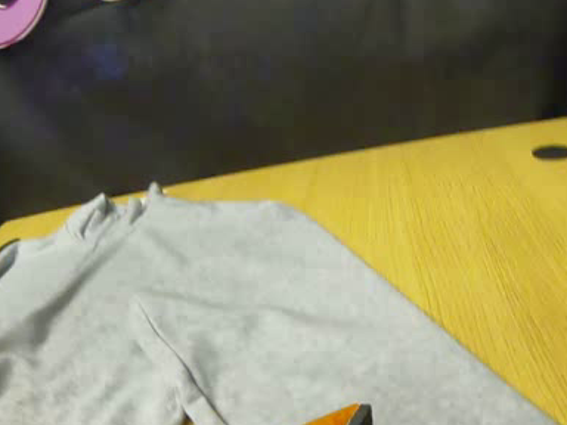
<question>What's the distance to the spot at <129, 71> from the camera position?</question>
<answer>It's roughly 71.6 centimeters from the lens.</answer>
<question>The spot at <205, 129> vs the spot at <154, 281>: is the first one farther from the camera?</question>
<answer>Yes</answer>
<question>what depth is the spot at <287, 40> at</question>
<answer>Its depth is about 65.3 centimeters.</answer>
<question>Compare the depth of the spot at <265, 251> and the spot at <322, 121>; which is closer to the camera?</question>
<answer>The spot at <265, 251> is in front.</answer>
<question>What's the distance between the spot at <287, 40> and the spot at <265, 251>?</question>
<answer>About 38.0 centimeters, straight-line.</answer>
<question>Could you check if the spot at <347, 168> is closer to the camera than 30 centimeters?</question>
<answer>No</answer>
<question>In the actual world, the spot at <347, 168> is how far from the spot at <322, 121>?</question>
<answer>~10.7 centimeters</answer>
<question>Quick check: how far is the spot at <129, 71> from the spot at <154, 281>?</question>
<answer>Approximately 43.5 centimeters.</answer>
